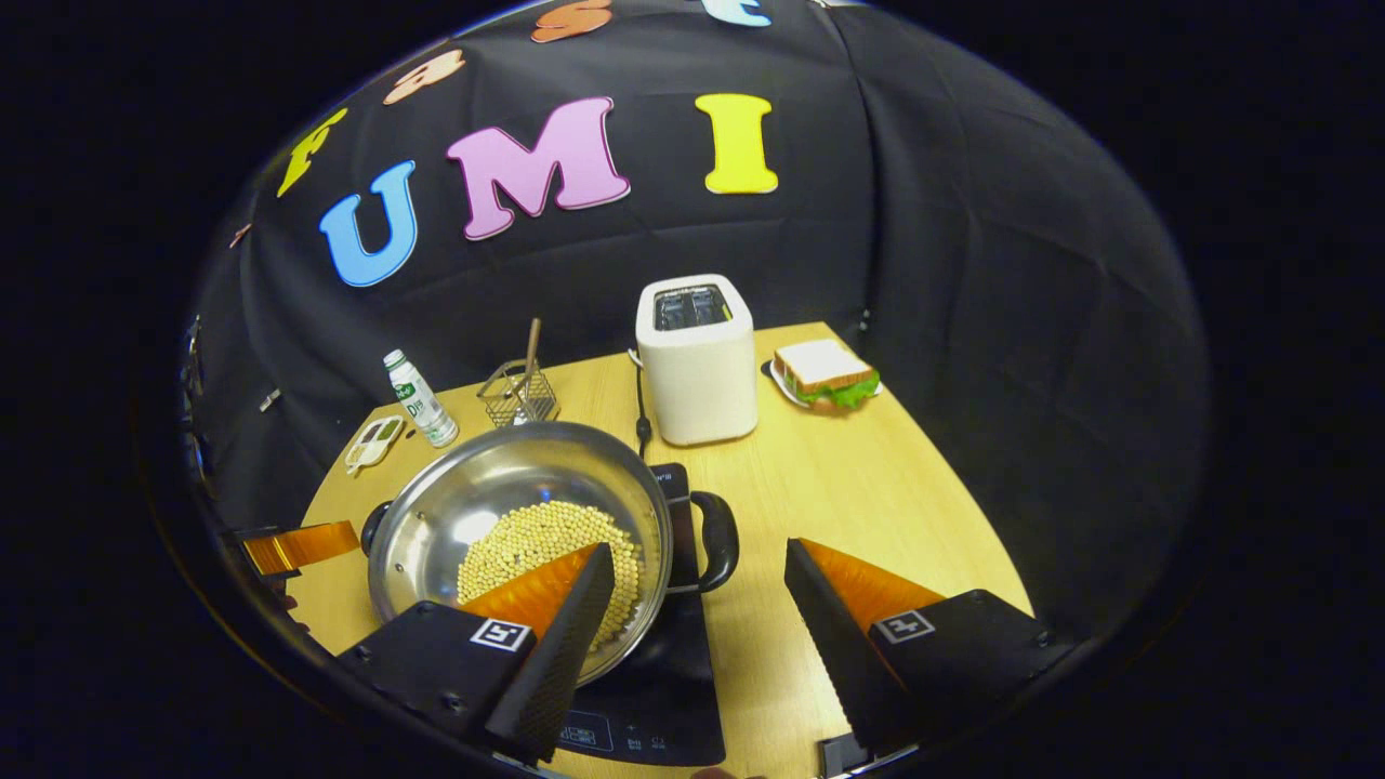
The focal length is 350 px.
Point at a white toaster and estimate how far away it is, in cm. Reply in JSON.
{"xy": [697, 359], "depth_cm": 34.5}
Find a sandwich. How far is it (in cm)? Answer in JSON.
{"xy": [823, 373], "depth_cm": 42.6}
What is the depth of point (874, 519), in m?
0.302
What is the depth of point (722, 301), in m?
0.417
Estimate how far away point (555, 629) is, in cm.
7.3
